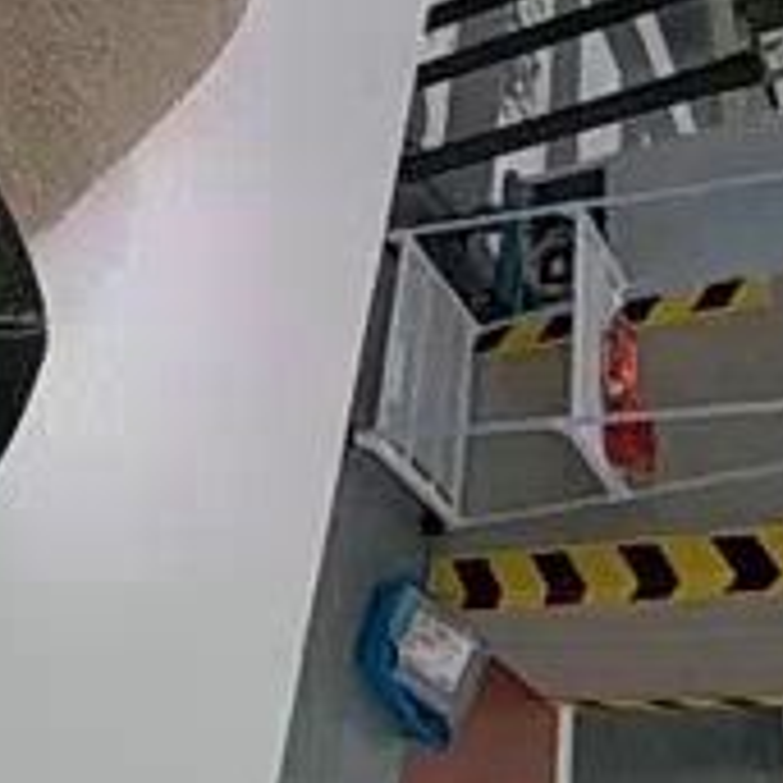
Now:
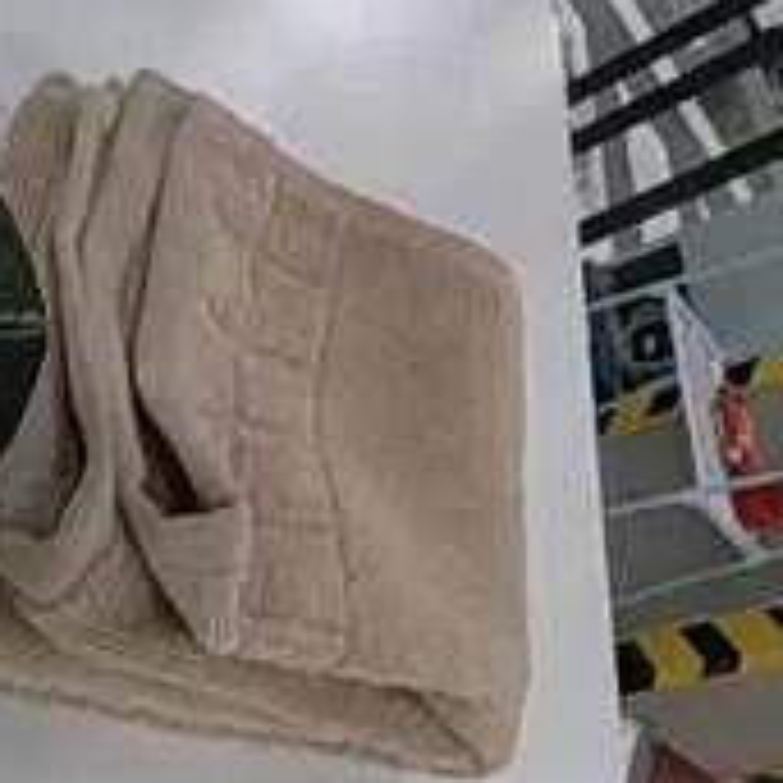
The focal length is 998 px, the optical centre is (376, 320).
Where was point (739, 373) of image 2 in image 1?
[638, 307]
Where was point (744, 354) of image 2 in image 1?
[647, 290]
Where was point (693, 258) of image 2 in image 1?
[617, 183]
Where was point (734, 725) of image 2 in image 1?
[568, 656]
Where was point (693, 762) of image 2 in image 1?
[529, 684]
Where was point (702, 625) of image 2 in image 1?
[555, 553]
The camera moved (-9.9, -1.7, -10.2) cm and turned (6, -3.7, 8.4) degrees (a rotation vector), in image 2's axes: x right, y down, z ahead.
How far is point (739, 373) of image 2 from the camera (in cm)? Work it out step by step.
Match in image 1: (638, 307)
Lens distortion: small
With the camera's turn undone = (638, 307) rotated by (-6, 3.7, -8.4) degrees = (712, 368)
Parallax in x = 712 - 739 = -27 px
Pixels from centre = 712 - 376 = 336 px
Depth = (focal length × move right - pixels from centre × move ahead) / parallax = (998 × (-9.9) - 336 × (-10.2)) / (-27) = (-9880.2 - (-3427.2)) / (-27) = -6453 / (-27) = 239.0 cm
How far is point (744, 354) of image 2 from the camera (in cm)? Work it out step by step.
Match in image 1: (647, 290)
Lens distortion: small
With the camera's turn undone = (647, 290) rotated by (-6, 3.7, -8.4) degrees = (718, 350)
Parallax in x = 718 - 744 = -26 px
Pixels from centre = 718 - 376 = 342 px
Depth = (focal length × move right - pixels from centre × move ahead) / parallax = (998 × (-9.9) - 342 × (-10.2)) / (-26) = (-9880.2 - (-3488.4)) / (-26) = -6391.8 / (-26) = 245.8 cm
